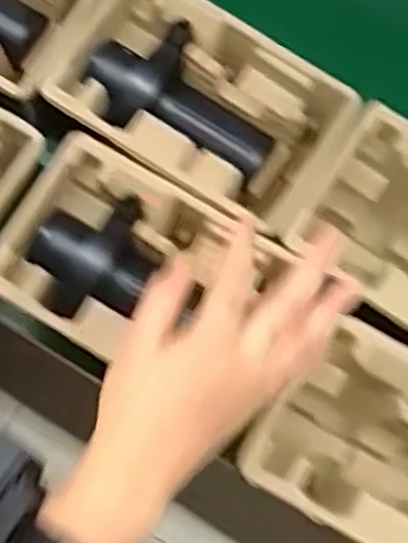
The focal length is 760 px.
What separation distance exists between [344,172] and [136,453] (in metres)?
0.374

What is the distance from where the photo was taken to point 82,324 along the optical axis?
1.887 ft

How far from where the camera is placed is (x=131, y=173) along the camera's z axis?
605mm

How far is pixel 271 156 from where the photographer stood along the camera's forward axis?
2.184ft

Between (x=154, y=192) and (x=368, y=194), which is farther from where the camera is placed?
(x=368, y=194)

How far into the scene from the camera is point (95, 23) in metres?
0.658

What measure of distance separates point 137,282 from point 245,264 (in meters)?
0.208

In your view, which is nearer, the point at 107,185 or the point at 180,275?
the point at 180,275

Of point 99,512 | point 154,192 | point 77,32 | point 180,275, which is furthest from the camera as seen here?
point 77,32

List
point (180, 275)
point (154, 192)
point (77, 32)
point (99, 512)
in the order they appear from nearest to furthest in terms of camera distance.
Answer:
point (99, 512) → point (180, 275) → point (154, 192) → point (77, 32)

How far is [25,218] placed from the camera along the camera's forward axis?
23.46 inches

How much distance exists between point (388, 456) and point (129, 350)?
33.1 centimetres

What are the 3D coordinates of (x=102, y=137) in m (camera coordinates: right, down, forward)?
(-0.082, -0.107, 0.608)

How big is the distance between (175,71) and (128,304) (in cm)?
20.3

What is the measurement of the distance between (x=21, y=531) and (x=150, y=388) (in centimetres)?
9.7

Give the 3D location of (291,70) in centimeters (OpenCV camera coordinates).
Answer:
(7.1, -16.6, 63.4)

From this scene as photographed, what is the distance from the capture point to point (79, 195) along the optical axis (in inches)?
25.42

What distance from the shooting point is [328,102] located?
0.634 m

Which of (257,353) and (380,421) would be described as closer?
(257,353)

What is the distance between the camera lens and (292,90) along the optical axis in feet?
2.123

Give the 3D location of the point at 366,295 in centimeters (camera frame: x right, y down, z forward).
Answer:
(12.5, 1.8, 59.9)

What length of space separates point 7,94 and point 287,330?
0.331 metres

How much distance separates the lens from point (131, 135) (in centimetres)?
60.8
